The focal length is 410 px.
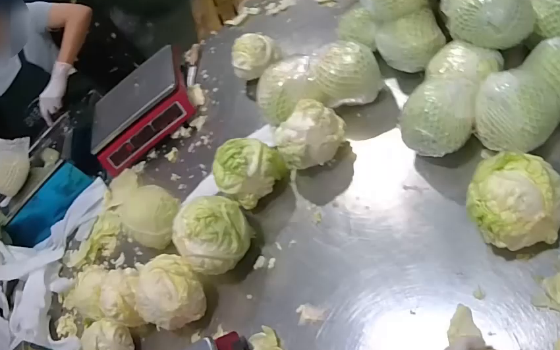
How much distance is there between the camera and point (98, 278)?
2.644 ft

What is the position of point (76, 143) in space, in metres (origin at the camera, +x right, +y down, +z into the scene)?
(-0.633, -0.097, 1.141)

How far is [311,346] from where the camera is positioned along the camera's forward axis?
0.578 m

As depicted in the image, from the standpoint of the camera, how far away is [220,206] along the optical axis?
0.670 m

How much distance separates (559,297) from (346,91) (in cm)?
50.0

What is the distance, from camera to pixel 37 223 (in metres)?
1.170

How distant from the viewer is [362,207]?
657 millimetres

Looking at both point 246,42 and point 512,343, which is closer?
point 512,343

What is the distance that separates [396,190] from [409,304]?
0.197 meters

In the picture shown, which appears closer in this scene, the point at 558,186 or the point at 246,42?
the point at 558,186

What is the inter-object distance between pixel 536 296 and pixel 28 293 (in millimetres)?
1258

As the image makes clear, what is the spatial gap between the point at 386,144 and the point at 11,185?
1.158 m

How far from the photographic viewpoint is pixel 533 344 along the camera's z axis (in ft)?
1.382

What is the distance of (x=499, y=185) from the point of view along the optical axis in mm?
435

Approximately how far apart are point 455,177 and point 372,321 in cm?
26.6

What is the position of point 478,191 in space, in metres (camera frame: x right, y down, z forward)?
(0.245, 0.020, 0.461)

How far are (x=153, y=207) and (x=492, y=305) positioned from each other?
645 millimetres

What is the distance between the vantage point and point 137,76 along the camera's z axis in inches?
45.61

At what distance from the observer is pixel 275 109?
766mm

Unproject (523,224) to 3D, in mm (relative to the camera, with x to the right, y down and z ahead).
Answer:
(288, 59, 419)
